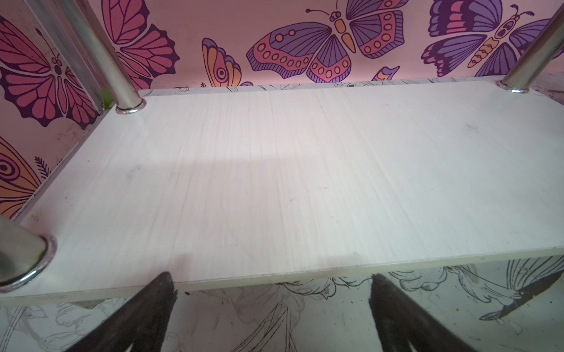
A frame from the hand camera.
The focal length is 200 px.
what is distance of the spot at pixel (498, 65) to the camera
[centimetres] About 44.2 cm from the camera.
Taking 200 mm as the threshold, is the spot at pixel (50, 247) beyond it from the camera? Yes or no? No
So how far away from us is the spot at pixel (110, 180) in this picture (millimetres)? Close to 152 mm.
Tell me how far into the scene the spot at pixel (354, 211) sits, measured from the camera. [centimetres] Somewhere near 13.6 cm.
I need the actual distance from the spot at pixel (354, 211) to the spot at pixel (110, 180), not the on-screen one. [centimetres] My estimate is 18.4 cm.
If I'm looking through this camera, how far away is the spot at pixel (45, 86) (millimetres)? Maybe 306 mm.
